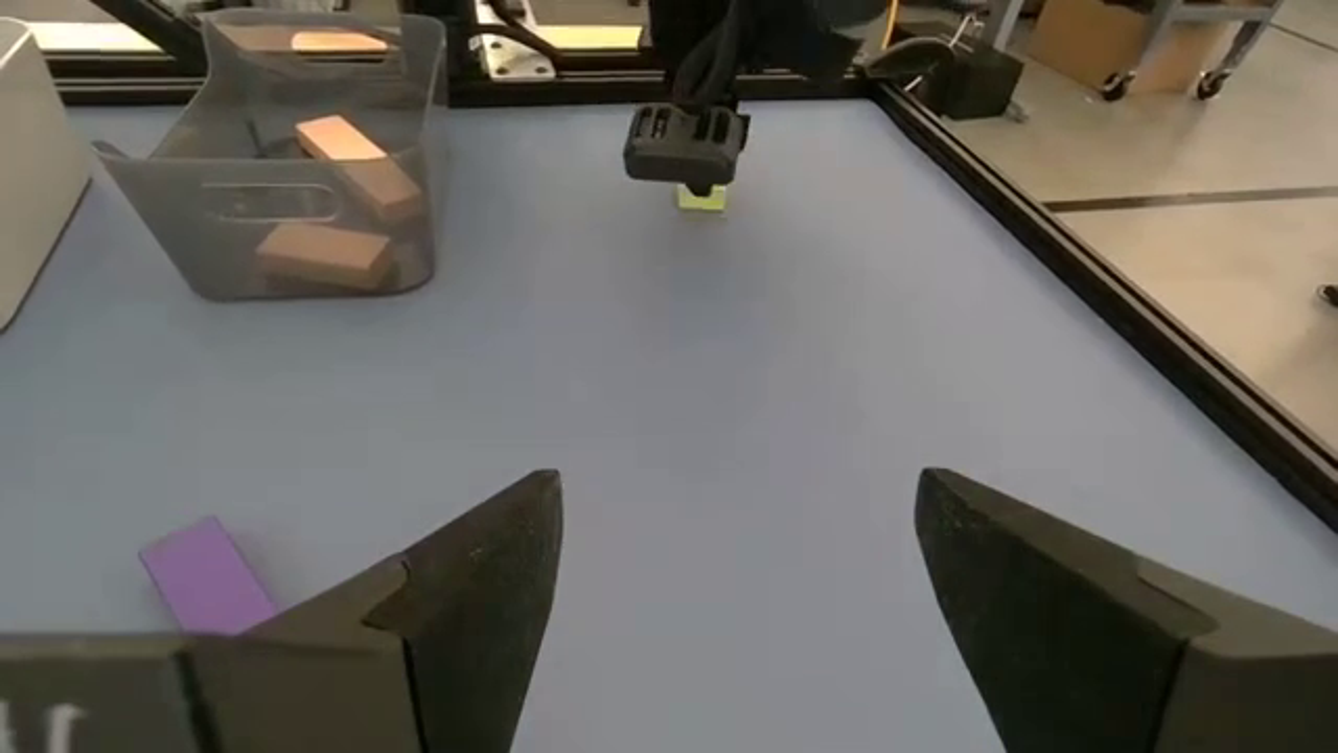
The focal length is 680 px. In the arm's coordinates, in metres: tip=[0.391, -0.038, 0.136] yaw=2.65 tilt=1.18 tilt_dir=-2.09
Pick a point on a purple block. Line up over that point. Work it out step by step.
Purple block: at (216, 597)
Going straight down, the gripper lands: below the image
Gap right in the image ~ -0.151 m
Gap up in the image ~ 0.043 m
Image right, in the arm's axes = (cos(yaw), sin(yaw)) = (cos(2.65), sin(2.65)) = (-0.882, 0.472)
Image up, in the arm's axes = (-sin(yaw), cos(yaw)) = (-0.472, -0.882)
Move = gap right * image right + gap up * image up = -0.151 * (-0.882, 0.472) + 0.043 * (-0.472, -0.882) = (0.113, -0.109) m
Goal = tip + move = (0.391, -0.038) + (0.113, -0.109) = (0.504, -0.147) m
Length of the move = sqrt(0.113**2 + (-0.109)**2) = 0.157 m
Already lined up (within 0.02 m)? 0.157 >= 0.02, so no
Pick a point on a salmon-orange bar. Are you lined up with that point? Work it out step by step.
Salmon-orange bar: at (308, 252)
Going straight down, the gripper lands: below the image
Gap right in the image ~ -0.179 m
Gap up in the image ~ 0.207 m
Image right, in the arm's axes = (cos(yaw), sin(yaw)) = (cos(2.65), sin(2.65)) = (-0.882, 0.472)
Image up, in the arm's axes = (-sin(yaw), cos(yaw)) = (-0.472, -0.882)
Move = gap right * image right + gap up * image up = -0.179 * (-0.882, 0.472) + 0.207 * (-0.472, -0.882) = (0.060, -0.267) m
Goal = tip + move = (0.391, -0.038) + (0.060, -0.267) = (0.451, -0.305) m
Length of the move = sqrt(0.060**2 + (-0.267)**2) = 0.274 m
Lined up (within 0.02 m)? 0.274 >= 0.02, so no
